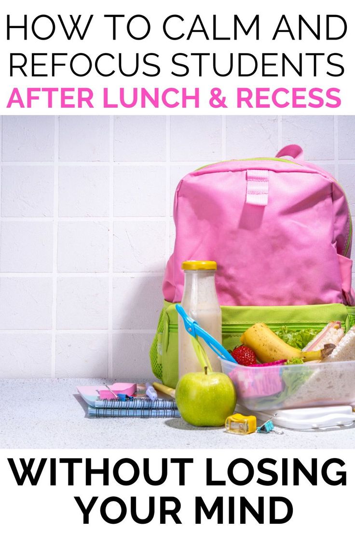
1. If I'm looking through this camera, how far away is the stacked notebook at (128, 404)? (Unit: m) Answer in JSON.
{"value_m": 1.048}
2. From where this photo was taken, how far away is the green apple at (205, 398)? (Unit: m) Answer in JSON.
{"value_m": 0.969}
3. camera to the sandwich at (325, 337) longer than camera to point (35, 147)? Answer in JSON.
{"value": false}
